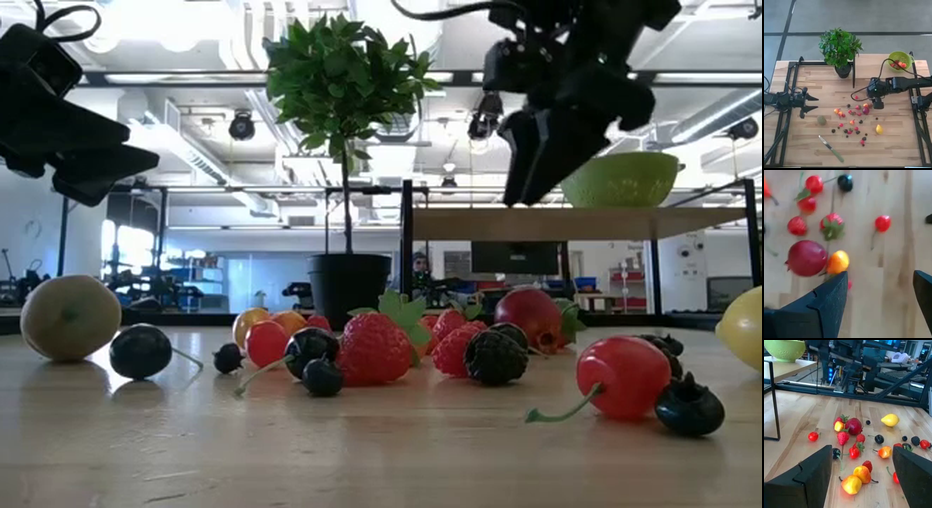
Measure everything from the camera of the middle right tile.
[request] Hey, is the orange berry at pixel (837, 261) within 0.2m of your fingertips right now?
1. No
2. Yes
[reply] 2. Yes
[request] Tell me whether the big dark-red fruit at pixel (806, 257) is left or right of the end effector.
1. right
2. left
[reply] 2. left
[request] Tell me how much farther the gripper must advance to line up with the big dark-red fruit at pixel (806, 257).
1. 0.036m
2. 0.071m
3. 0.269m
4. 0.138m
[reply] 2. 0.071m
